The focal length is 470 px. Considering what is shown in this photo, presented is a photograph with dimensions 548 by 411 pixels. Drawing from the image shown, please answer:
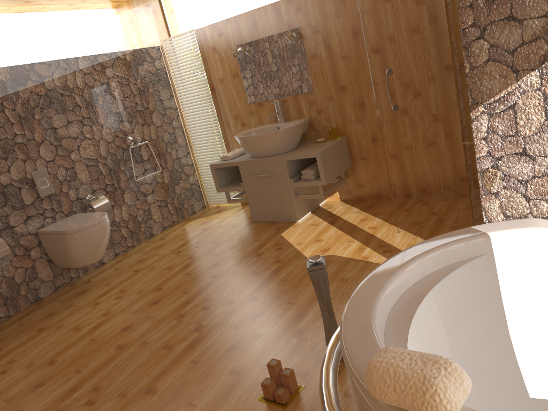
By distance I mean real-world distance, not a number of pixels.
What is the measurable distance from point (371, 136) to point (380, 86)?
0.97 m

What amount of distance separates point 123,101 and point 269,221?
5.64 feet

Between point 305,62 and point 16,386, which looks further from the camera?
point 305,62

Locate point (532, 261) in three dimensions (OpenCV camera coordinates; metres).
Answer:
(0.70, 0.15, 1.28)

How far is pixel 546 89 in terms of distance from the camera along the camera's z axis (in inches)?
79.4

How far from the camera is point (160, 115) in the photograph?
4.65m

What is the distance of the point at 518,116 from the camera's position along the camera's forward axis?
2.11 meters

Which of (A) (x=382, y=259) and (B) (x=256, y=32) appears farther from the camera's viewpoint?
(B) (x=256, y=32)

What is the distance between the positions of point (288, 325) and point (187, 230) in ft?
7.46

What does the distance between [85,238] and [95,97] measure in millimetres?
1339

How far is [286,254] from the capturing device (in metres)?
3.34

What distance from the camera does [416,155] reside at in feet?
10.1

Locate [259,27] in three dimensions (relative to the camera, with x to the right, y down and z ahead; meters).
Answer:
(-0.12, -1.52, 4.05)

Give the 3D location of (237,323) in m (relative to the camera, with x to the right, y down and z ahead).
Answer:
(-0.20, 0.64, 2.57)

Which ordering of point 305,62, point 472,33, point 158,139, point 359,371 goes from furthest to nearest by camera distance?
1. point 158,139
2. point 305,62
3. point 472,33
4. point 359,371

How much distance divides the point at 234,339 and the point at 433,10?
2.28 m

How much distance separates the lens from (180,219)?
482cm

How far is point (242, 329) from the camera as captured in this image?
2.50 metres

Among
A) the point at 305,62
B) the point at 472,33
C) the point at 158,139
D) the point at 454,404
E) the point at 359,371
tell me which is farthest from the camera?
the point at 158,139

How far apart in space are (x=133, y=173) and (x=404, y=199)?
2.39 m

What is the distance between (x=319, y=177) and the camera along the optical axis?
3804mm

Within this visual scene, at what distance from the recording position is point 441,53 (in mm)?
2989

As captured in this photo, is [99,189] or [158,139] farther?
[158,139]
